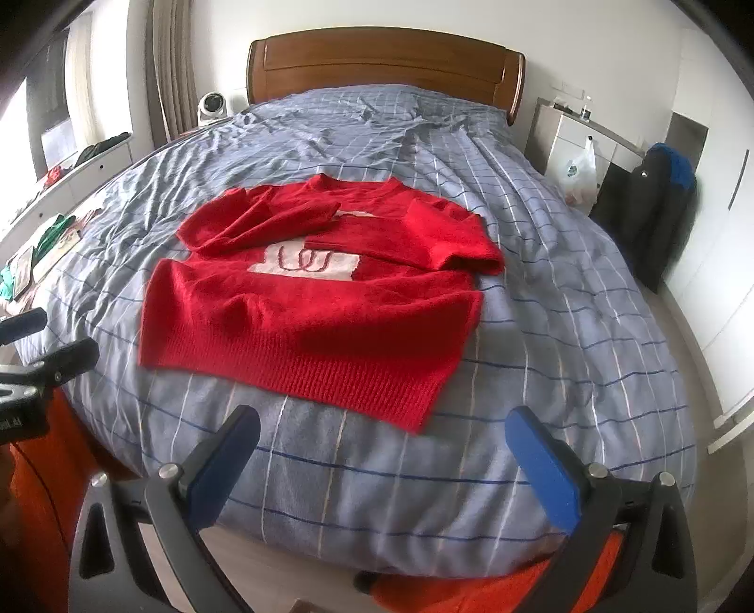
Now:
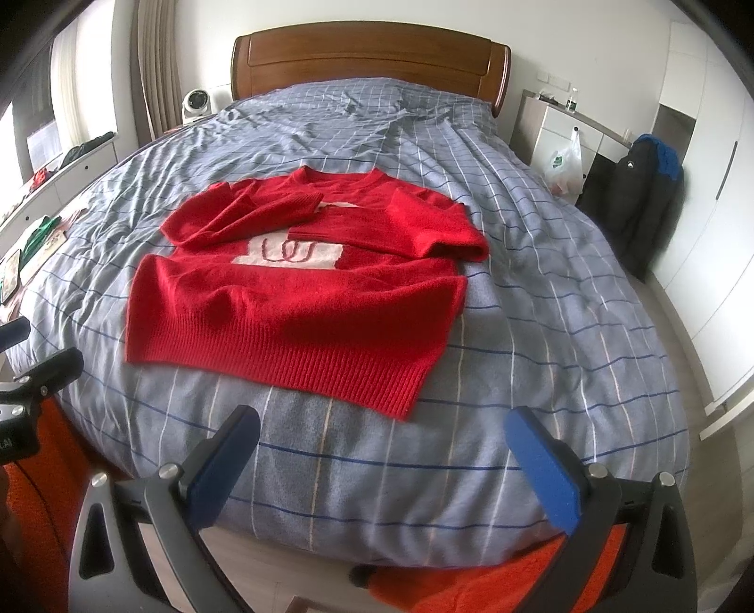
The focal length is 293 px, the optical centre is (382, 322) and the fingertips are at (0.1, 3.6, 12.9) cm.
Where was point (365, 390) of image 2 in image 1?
[379, 402]
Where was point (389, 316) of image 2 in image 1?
[405, 329]
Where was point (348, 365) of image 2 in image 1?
[364, 377]
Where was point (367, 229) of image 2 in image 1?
[384, 239]
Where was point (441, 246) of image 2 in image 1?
[457, 259]
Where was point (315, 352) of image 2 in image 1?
[331, 364]
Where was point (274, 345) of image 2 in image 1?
[290, 355]
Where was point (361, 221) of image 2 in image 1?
[378, 231]
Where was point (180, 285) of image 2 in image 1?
[195, 291]
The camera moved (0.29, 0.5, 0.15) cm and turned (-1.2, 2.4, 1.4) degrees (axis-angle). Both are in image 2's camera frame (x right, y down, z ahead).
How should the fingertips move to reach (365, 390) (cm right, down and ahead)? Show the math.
Same point in image 1: (379, 402)
Lens distortion: small
With the camera's turn undone = (379, 402) rotated by (1.2, -2.4, -1.4) degrees = (369, 396)
Parallax in y = 396 - 390 = 6 px, too small to triangulate
Depth ≈ 20.0 cm
Right of the camera = (x - centre x) × depth / focal length = (365 - 382) × 20.0 / 293 = -1.2 cm
Down from the camera = (y - centre y) × depth / focal length = (390 - 322) × 20.0 / 293 = 4.6 cm
Offset = (right, down, depth) - fingertips = (-1.2, 4.6, 20.0) - (0.1, 3.6, 12.9) = (-1.3, 1.0, 7.1) cm
Between the fingers? no
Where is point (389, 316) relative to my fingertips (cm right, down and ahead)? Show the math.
Same point in image 1: (405, 329)
Lens distortion: small
With the camera's turn undone = (405, 329) rotated by (1.2, -2.4, -1.4) degrees = (393, 322)
Parallax in y = 322 - 316 = 6 px, too small to triangulate
Depth ≈ 22.4 cm
Right of the camera = (x - centre x) × depth / focal length = (389 - 382) × 22.4 / 293 = 0.5 cm
Down from the camera = (y - centre y) × depth / focal length = (316 - 322) × 22.4 / 293 = -0.5 cm
Offset = (right, down, depth) - fingertips = (0.5, -0.5, 22.4) - (0.1, 3.6, 12.9) = (0.4, -4.1, 9.5) cm
Between the fingers? no
